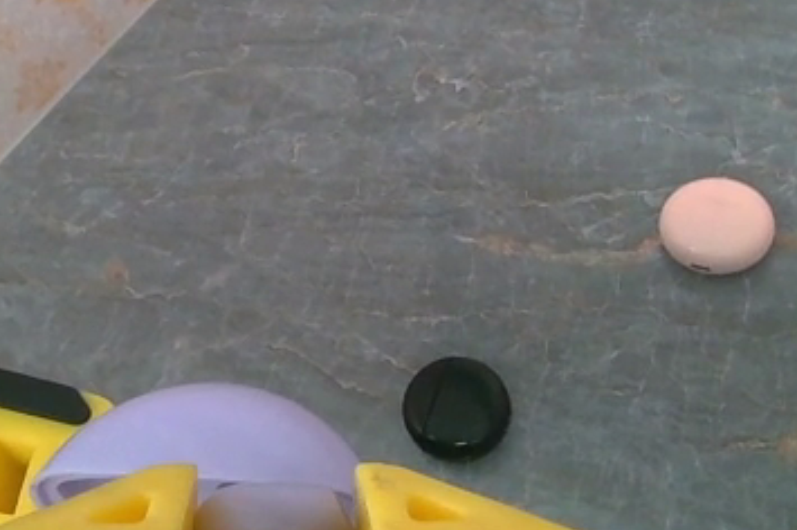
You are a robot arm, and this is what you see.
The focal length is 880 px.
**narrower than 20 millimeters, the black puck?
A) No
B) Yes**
A

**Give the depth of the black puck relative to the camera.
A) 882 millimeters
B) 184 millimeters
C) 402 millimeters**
C

